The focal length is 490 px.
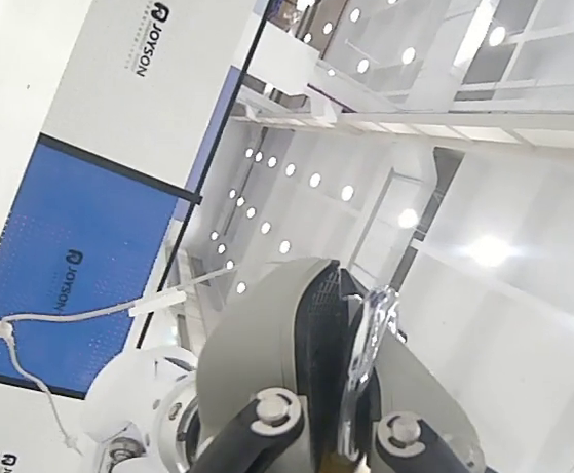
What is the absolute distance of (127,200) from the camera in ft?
10.191

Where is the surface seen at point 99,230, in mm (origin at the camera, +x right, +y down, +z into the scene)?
(-1128, -29, 3140)

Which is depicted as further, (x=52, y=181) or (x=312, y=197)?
(x=312, y=197)

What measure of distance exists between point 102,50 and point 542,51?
6.485 m

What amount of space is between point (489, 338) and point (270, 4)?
5057 mm

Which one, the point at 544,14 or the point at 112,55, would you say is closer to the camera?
the point at 112,55

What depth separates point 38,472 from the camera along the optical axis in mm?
3844

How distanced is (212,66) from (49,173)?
1.106 m

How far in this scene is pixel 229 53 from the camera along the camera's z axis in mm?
3000

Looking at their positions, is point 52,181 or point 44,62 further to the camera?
point 52,181

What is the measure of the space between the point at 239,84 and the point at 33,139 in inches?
101.05

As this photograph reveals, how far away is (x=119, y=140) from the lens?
3.014m

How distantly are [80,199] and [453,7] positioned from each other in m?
7.897

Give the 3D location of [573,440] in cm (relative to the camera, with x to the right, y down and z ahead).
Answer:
(311.8, 220.0, 473.8)

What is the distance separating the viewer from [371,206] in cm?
922.7

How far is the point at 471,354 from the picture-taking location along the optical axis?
6403mm

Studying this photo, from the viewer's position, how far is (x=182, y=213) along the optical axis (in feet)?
10.449

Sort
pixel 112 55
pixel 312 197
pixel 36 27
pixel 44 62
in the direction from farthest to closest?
pixel 312 197 → pixel 112 55 → pixel 44 62 → pixel 36 27

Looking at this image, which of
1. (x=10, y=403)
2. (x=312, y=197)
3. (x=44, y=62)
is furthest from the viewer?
(x=312, y=197)

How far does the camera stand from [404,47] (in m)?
10.035

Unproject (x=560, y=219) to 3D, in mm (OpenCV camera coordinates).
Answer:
(3521, -259, 6037)

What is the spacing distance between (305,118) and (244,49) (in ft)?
25.560

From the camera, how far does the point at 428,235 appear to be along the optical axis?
8023mm
